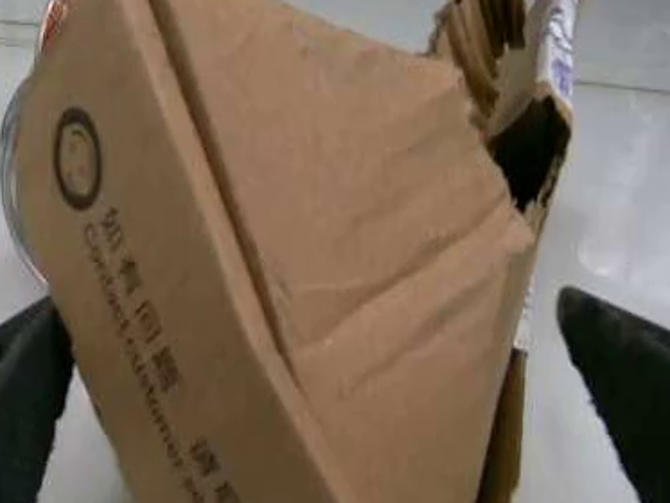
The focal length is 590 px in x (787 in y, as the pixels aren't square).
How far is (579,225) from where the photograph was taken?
0.249 metres

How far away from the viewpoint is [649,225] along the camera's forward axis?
25.5 centimetres

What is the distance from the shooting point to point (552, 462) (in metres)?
0.154

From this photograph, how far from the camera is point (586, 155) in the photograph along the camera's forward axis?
0.301 meters

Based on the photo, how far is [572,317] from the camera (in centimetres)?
12.1

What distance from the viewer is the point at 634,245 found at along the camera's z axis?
0.795ft

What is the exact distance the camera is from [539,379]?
177mm

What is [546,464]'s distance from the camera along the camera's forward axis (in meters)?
0.153

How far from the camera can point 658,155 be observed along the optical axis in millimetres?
310
